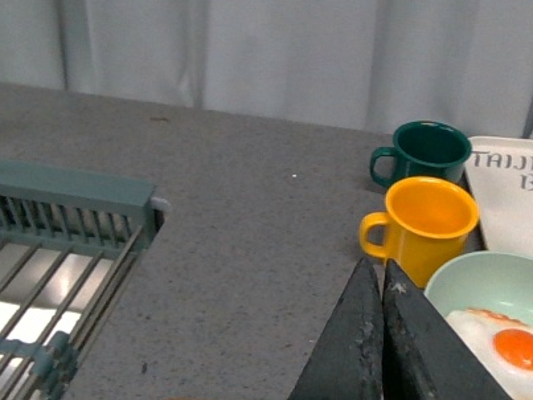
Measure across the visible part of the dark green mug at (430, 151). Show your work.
Actual size ≈ 9.4 cm
Edge pixels: (372, 156), (471, 149)
Size in pixels = √((471 − 372)² + (156 − 149)²) = 99 px
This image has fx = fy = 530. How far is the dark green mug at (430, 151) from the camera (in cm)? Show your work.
Distance = focal length × actual size ÷ size in pixels = 530 × 9.4 ÷ 99 = 50.3 cm
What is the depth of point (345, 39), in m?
0.584
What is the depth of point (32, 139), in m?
0.601
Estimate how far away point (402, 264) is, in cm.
43.6
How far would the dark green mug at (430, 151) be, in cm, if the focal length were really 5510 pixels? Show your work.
Distance = focal length × actual size ÷ size in pixels = 5510 × 9.4 ÷ 99 = 523.2 cm
